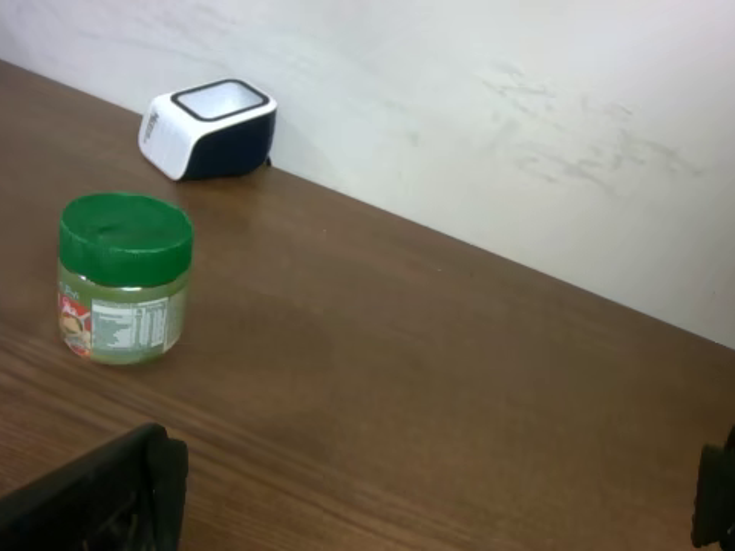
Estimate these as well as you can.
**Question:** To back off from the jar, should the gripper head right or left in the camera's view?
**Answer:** right

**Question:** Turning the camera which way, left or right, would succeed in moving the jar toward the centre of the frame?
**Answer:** left

